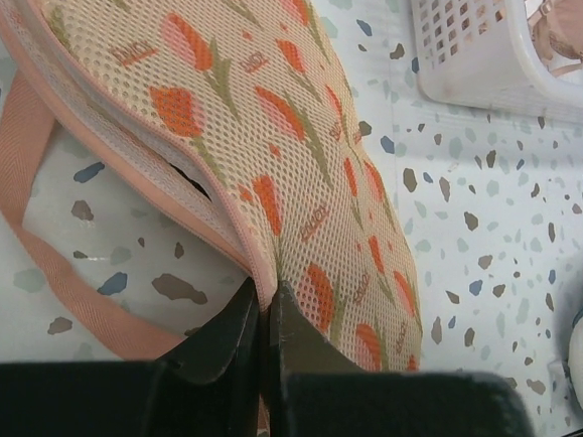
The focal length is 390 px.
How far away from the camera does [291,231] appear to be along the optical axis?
6.10 inches

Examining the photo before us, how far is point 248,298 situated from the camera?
0.118 m

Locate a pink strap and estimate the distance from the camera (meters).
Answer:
(15, 190), 0.177 meters

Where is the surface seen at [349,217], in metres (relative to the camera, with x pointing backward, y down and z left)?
(-0.188, 0.000, -0.028)

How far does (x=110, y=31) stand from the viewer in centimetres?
13.4

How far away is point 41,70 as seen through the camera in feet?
0.435

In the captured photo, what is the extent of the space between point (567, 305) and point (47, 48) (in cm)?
47.7

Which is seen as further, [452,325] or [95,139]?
[452,325]

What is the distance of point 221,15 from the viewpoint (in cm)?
17.5

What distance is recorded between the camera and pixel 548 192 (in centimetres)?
40.3

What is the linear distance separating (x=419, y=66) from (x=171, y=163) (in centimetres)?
25.2

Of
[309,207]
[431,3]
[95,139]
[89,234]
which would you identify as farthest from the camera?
[431,3]

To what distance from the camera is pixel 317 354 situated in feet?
0.259

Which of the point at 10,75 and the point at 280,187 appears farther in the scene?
the point at 10,75

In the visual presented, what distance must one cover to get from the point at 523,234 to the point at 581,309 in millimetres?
93

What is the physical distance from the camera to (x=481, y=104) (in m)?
0.320

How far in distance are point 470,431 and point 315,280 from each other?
133mm

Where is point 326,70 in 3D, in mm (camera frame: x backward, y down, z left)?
(-230, -86, -20)
